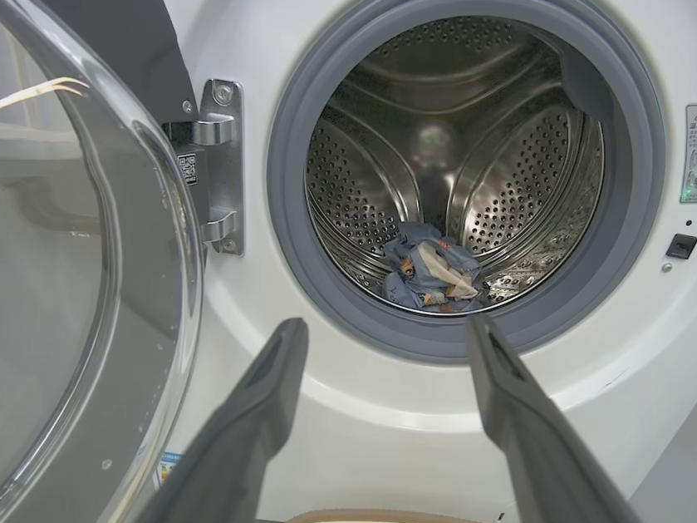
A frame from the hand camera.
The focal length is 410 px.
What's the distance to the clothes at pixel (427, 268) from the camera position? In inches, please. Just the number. 20.6
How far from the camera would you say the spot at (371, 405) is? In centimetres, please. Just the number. 43.5
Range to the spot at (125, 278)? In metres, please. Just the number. 0.235
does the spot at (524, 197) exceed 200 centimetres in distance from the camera No
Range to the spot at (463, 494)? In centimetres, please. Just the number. 46.6
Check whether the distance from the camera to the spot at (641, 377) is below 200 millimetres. No
